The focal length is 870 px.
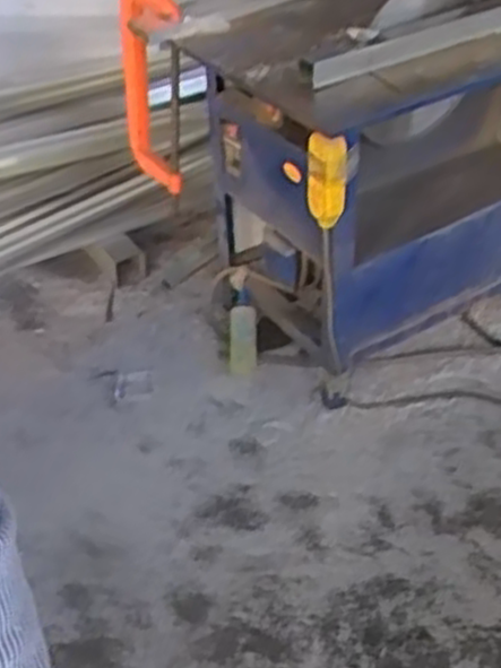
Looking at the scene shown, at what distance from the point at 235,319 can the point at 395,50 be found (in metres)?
0.595

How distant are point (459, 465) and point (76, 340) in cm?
79.8

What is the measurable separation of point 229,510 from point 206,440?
162 millimetres

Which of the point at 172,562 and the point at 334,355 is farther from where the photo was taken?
the point at 334,355

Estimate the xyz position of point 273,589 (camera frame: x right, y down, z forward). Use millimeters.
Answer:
(35, 398, 1339)

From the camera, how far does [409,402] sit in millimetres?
1606

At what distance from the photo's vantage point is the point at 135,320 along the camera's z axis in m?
1.808

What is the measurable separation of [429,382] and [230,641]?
62.9 centimetres

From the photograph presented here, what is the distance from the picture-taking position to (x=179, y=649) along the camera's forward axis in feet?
4.177

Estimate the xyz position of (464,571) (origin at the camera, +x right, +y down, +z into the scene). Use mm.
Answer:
(334, 372, 1358)

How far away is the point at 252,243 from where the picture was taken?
1650 millimetres

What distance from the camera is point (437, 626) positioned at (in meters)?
1.298

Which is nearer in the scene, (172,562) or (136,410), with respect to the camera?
(172,562)

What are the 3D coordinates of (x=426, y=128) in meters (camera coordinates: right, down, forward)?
(0.296, -0.345, 1.503)

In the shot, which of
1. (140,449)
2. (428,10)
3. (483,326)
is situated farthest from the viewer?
(483,326)

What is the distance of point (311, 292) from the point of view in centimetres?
158.1

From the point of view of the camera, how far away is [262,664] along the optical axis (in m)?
1.255

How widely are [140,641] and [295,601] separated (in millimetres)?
243

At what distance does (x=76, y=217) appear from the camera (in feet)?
5.994

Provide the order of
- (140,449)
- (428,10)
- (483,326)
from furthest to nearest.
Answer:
(483,326) → (140,449) → (428,10)

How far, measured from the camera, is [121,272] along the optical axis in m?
1.892

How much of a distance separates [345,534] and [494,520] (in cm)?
24.5

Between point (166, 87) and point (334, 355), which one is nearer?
point (334, 355)
